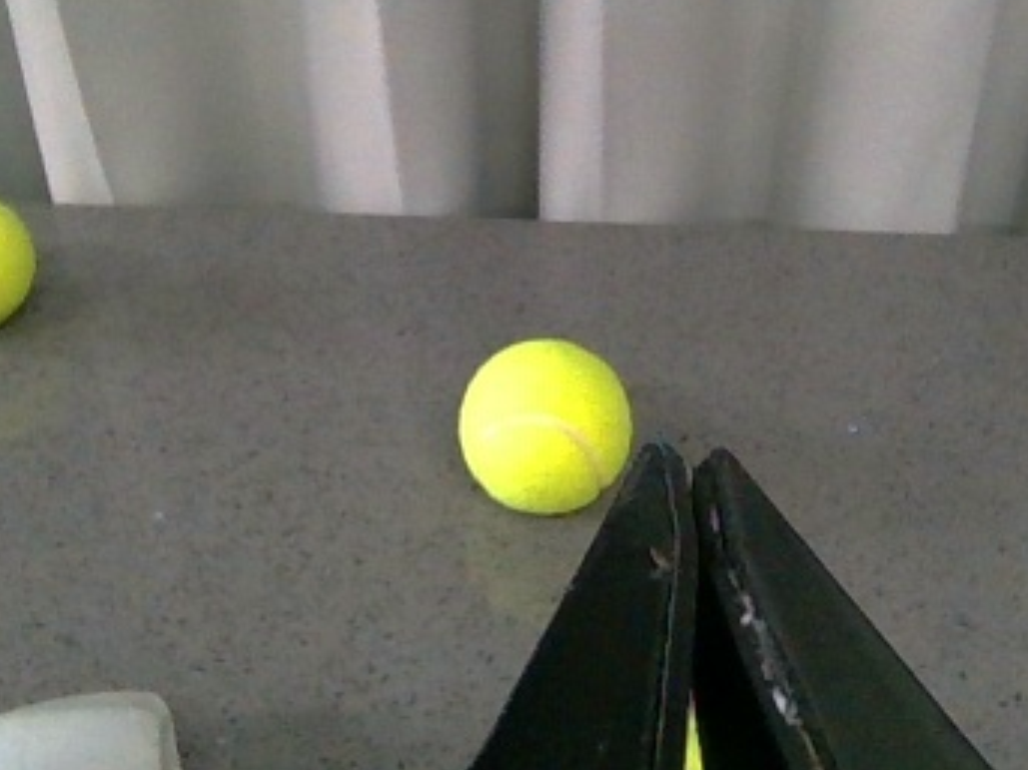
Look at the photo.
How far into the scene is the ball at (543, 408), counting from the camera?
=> It's roughly 45 cm from the lens.
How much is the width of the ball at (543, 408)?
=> 7 cm or so.
